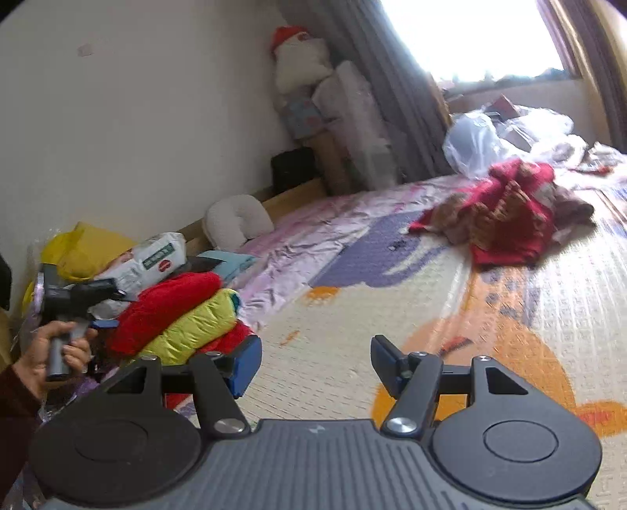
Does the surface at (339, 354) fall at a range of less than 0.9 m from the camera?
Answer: Yes.
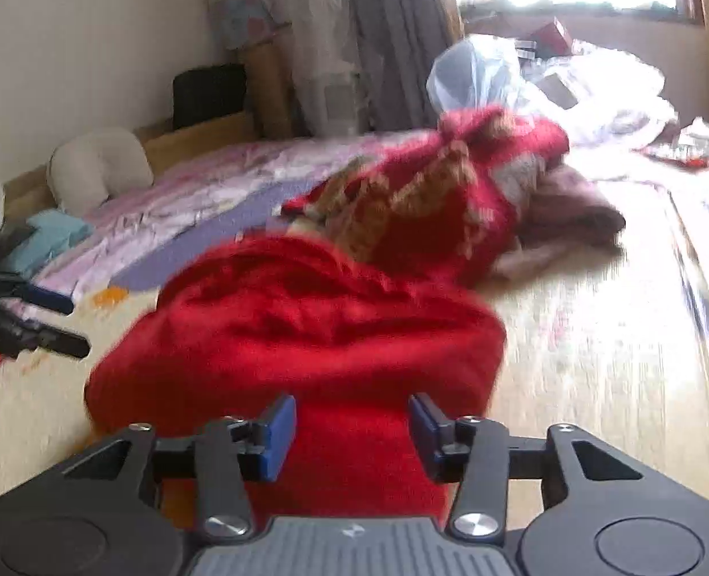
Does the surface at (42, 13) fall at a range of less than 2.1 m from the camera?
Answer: Yes.
